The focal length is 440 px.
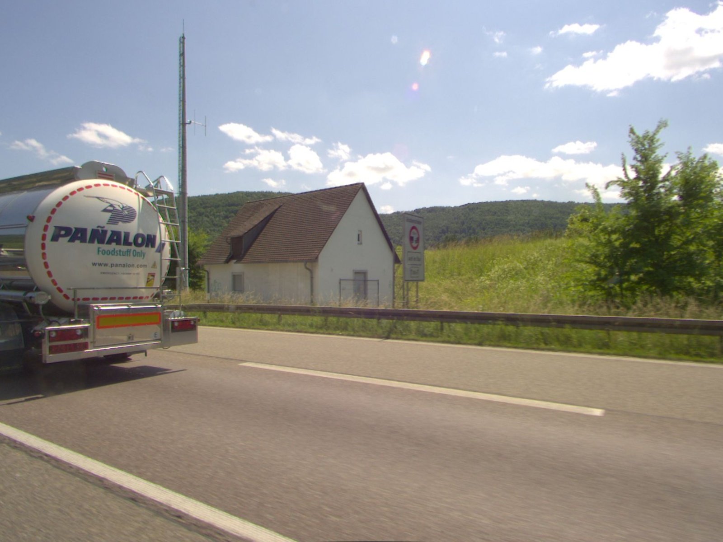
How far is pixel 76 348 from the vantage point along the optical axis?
6122 millimetres

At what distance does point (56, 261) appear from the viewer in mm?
6347

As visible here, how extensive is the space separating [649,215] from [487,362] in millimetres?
8565

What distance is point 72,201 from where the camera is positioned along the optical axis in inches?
256

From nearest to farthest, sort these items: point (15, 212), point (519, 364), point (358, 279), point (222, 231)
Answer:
1. point (15, 212)
2. point (519, 364)
3. point (358, 279)
4. point (222, 231)

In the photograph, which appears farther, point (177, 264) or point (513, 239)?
point (513, 239)

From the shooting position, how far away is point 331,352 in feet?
31.9

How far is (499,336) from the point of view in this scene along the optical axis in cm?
1084

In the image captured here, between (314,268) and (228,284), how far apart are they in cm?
737

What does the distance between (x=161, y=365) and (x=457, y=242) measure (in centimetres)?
2498

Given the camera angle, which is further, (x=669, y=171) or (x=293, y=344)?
(x=669, y=171)

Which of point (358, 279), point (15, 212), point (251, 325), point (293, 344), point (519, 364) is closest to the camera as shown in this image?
point (15, 212)

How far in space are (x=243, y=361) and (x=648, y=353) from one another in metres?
8.17

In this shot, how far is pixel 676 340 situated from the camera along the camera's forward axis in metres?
9.13

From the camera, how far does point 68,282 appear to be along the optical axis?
21.4 ft

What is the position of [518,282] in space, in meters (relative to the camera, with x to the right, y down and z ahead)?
(7.20, 0.53, 20.17)

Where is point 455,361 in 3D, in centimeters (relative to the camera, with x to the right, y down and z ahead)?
(185, 171, 865)

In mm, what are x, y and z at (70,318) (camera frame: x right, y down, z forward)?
(-5143, 816, 7930)

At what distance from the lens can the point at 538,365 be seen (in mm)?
8169

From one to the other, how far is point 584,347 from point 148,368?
29.2ft

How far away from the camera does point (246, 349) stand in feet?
33.0

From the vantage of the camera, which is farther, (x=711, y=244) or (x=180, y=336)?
(x=711, y=244)

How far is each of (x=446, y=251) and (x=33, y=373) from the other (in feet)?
90.3
